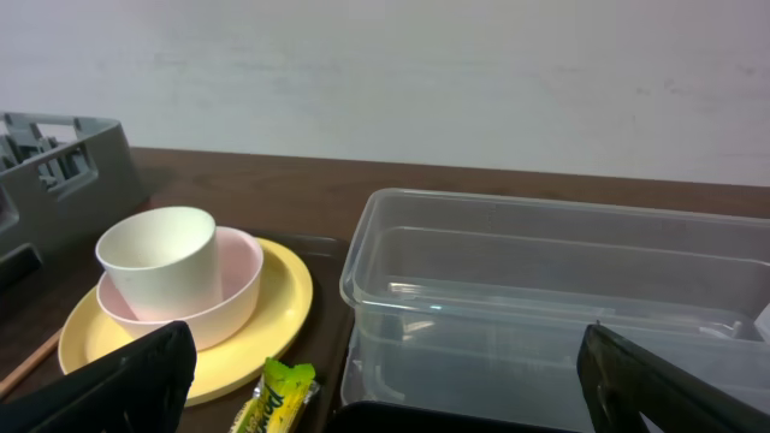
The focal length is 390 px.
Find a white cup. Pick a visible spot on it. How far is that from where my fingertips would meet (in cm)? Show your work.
Where the fingertips would meet: pixel (380, 358), depth ≈ 9.5 cm
White cup: pixel (157, 250), depth ≈ 29.1 cm
Ahead = object depth − fingertip depth = 29.1 − 9.5 = 19.6 cm
Right of the fingertips ≈ -16.8 cm
Down from the fingertips ≈ -0.8 cm
Distance = √(ahead² + right² + down²) = √(19.6² + (-16.8)² + (-0.8)²) = 25.8 cm
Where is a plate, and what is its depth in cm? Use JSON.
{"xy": [231, 361], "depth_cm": 28.4}
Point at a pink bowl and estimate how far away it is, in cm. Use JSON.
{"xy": [214, 324], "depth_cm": 28.0}
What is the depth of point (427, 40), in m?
0.525
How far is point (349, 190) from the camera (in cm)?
53.4
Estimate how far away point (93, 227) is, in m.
0.427
